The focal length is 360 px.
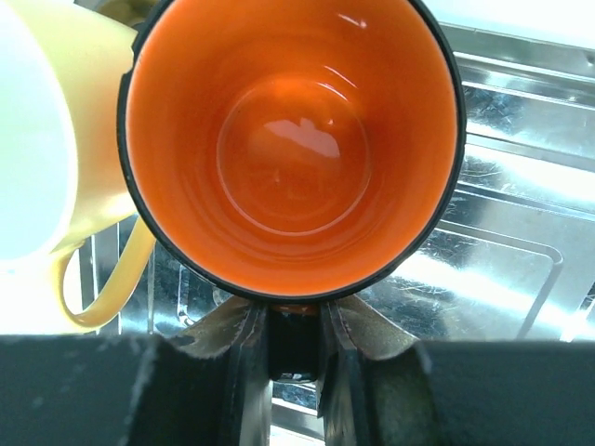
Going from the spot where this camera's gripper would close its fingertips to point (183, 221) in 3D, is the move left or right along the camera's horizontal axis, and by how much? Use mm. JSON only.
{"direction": "left", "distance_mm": 30}

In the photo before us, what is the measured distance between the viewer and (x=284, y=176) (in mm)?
133

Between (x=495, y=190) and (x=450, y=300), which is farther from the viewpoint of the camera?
(x=450, y=300)

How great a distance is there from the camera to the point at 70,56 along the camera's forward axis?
0.089 m

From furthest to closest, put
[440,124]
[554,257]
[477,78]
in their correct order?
[554,257] > [477,78] > [440,124]

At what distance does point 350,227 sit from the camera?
121mm

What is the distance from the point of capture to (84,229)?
0.352 ft

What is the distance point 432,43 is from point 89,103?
3.32 inches

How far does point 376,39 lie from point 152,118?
6.1 cm

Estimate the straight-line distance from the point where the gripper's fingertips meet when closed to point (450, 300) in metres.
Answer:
0.098

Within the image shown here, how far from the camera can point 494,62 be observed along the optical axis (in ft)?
0.497

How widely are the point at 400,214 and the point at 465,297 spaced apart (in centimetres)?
11.8

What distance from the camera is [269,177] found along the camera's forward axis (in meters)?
0.132

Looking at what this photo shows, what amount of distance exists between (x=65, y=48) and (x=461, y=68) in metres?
0.147

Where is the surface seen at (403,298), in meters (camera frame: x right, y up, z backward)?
(0.058, -0.039, -0.201)

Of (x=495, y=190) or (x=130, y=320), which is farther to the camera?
(x=130, y=320)

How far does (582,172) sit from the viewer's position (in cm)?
16.1

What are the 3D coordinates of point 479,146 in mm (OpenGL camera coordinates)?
(83, 37, -165)

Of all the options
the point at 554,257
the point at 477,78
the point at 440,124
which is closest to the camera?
the point at 440,124

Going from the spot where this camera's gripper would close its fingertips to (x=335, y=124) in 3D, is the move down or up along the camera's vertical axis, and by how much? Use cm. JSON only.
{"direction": "up", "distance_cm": 5.4}

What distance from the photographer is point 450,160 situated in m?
0.087

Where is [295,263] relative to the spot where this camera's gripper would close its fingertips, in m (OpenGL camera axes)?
(0.000, 0.007, 0.039)

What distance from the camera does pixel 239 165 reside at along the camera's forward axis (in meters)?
0.130

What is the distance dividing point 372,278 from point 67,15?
10.7 cm

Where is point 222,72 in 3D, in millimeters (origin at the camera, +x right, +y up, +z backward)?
(-23, 47, -108)

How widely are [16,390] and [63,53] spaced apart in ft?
0.284

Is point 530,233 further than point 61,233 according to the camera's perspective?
Yes
